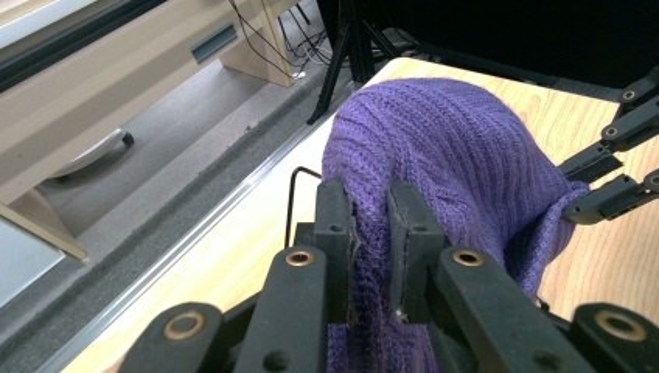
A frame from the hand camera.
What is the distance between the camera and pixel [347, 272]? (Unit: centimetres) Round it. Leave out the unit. 8
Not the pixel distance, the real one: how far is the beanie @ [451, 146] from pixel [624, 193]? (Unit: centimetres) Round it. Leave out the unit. 13
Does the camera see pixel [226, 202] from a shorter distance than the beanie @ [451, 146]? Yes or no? No.
